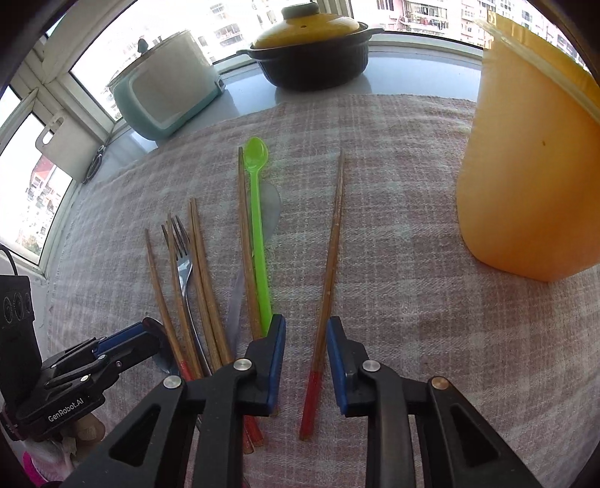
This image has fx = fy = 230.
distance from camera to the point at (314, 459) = 108 mm.
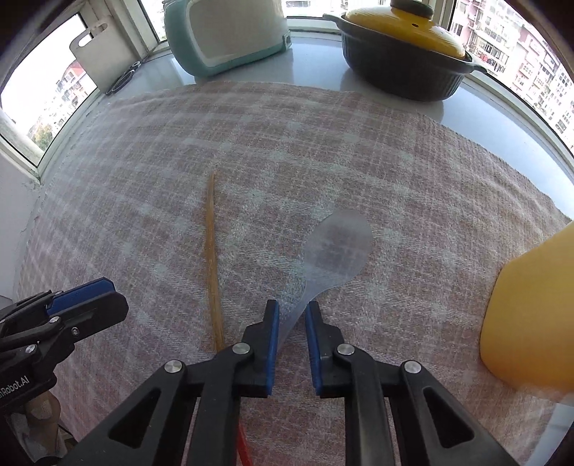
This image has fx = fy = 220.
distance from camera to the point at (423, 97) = 167 mm.
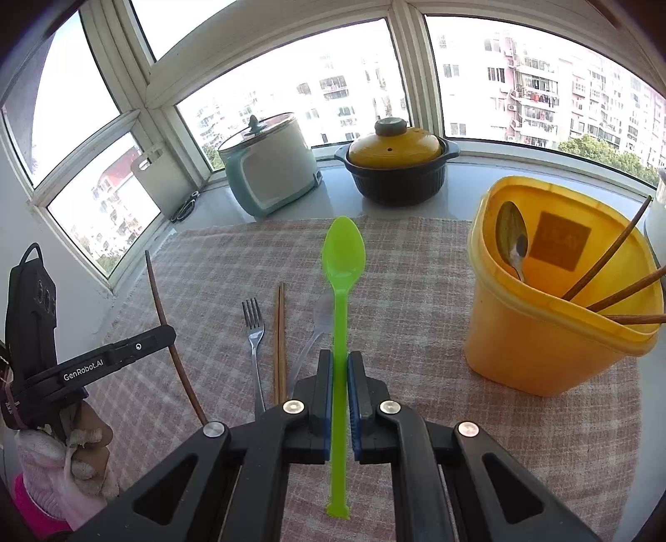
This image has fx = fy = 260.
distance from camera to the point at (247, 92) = 465 mm.
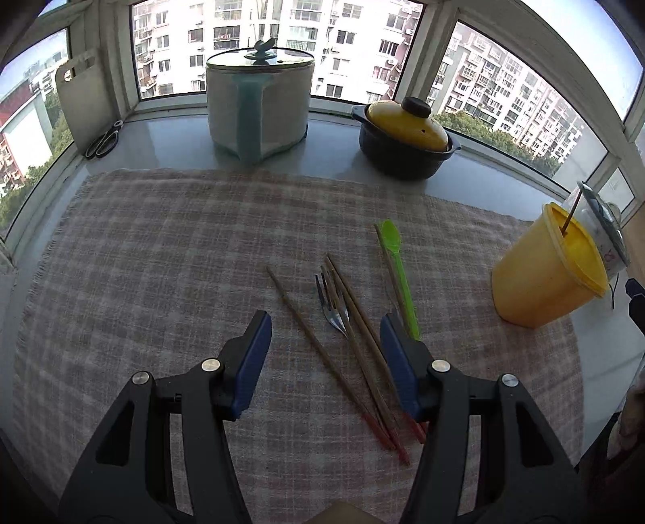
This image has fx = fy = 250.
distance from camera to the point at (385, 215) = 329 mm.
